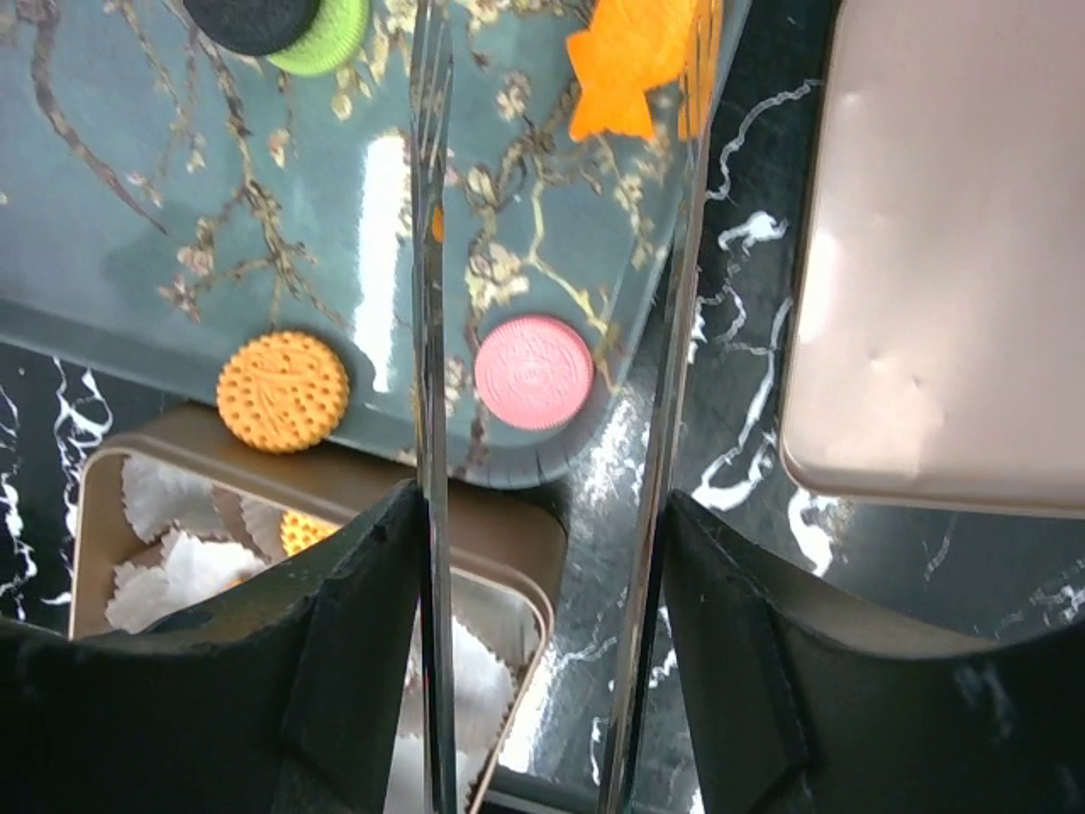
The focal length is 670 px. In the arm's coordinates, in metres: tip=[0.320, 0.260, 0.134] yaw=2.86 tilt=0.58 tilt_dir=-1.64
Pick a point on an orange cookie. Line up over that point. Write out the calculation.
Orange cookie: pixel (283, 389)
Where the gripper would land: (584, 378)
Error right in the image ≈ -0.114 m
Error up in the image ≈ -0.003 m
Image right, in the arm's axes = (cos(yaw), sin(yaw)) = (cos(2.86), sin(2.86)) = (-0.961, 0.278)
Image up, in the arm's axes = (-sin(yaw), cos(yaw)) = (-0.278, -0.961)
Move = error right × image right + error up × image up = -0.114 × (-0.961, 0.278) + (-0.003) × (-0.278, -0.961) = (0.110, -0.029) m
Target = tip + move = (0.320, 0.260) + (0.110, -0.029) = (0.430, 0.231) m
Length of the move = √(0.110² + (-0.029)²) = 0.114 m
Already lined up (within 0.02 m)? 0.114 ≥ 0.02, so no
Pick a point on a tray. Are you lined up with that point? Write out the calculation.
Tray: pixel (200, 199)
Where the gripper would land: (584, 378)
Error right in the image ≈ -0.148 m
Error up in the image ≈ 0.068 m
Image right, in the arm's axes = (cos(yaw), sin(yaw)) = (cos(2.86), sin(2.86)) = (-0.961, 0.278)
Image up, in the arm's axes = (-sin(yaw), cos(yaw)) = (-0.278, -0.961)
Move = error right × image right + error up × image up = -0.148 × (-0.961, 0.278) + 0.068 × (-0.278, -0.961) = (0.123, -0.106) m
Target = tip + move = (0.320, 0.260) + (0.123, -0.106) = (0.443, 0.154) m
Length of the move = √(0.123² + (-0.106)²) = 0.162 m
Lined up (within 0.02 m)? 0.162 ≥ 0.02, so no
